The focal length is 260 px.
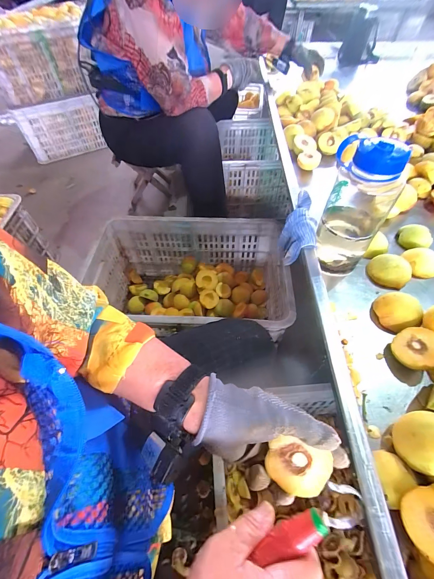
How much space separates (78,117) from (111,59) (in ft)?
2.799

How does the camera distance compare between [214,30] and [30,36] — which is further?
[30,36]

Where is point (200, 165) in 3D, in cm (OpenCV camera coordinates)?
(-6.1, -45.5, 97.2)

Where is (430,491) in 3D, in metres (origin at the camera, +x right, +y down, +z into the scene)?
(0.216, 0.204, 0.268)

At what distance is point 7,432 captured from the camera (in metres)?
0.147

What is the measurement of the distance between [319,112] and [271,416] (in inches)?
33.21

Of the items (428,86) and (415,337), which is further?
(428,86)

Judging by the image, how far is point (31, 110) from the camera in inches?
50.09

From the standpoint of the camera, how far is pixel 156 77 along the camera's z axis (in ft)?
2.301

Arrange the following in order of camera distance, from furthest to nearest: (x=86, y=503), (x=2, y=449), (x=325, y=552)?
1. (x=325, y=552)
2. (x=86, y=503)
3. (x=2, y=449)

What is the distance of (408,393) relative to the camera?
35.9cm

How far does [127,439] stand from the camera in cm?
29.5

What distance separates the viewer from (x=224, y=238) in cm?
82.3

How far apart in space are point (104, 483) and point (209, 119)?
2.935 feet

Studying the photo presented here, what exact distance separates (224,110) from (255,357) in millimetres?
1082

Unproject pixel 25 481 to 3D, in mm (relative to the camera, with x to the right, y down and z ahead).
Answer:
(-110, 110, 151)

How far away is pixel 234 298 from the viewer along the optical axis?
2.719 feet

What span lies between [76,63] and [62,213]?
0.690m

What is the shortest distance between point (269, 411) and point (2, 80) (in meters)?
1.744

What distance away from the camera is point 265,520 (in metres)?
0.212

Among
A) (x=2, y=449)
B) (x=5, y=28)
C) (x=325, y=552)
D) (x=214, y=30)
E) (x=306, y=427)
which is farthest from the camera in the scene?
(x=5, y=28)

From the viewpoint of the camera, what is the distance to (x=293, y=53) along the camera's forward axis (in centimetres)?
91.2

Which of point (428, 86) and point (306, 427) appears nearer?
point (306, 427)
